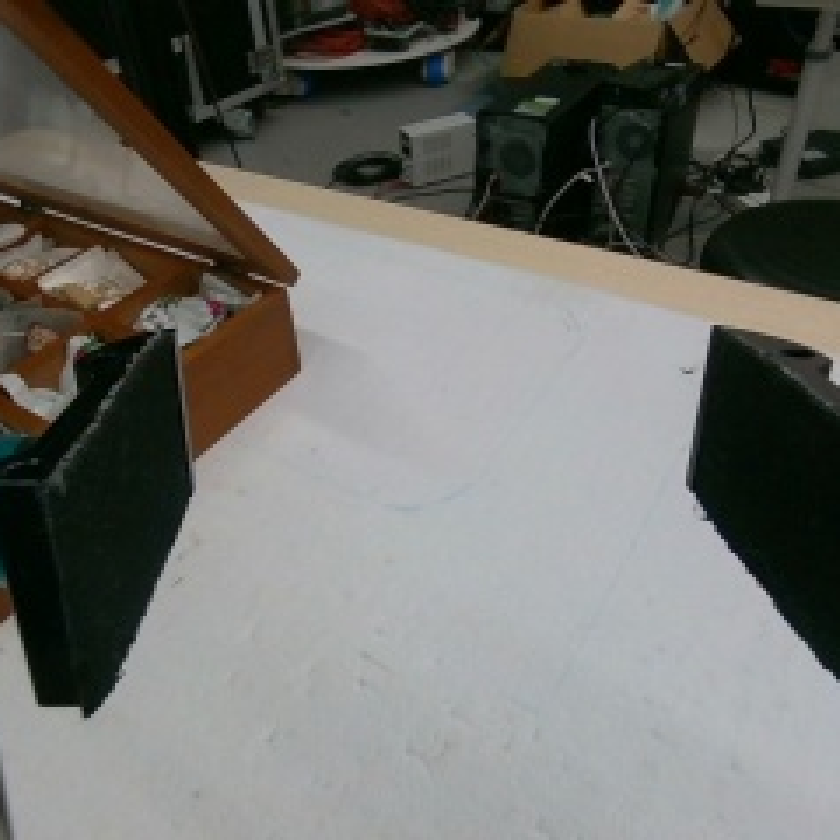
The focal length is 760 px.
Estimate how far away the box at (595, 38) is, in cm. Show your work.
Real size ≈ 69.9 cm
Endpoints: (509, 38), (733, 38)
Size in the image = 733 − 509 = 224 px
Depth = focal length × real size ÷ size in the image = 760 × 69.9 ÷ 224 = 237.2 cm
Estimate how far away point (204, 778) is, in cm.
24.5
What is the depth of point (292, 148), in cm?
253.3
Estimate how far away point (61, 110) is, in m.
0.321
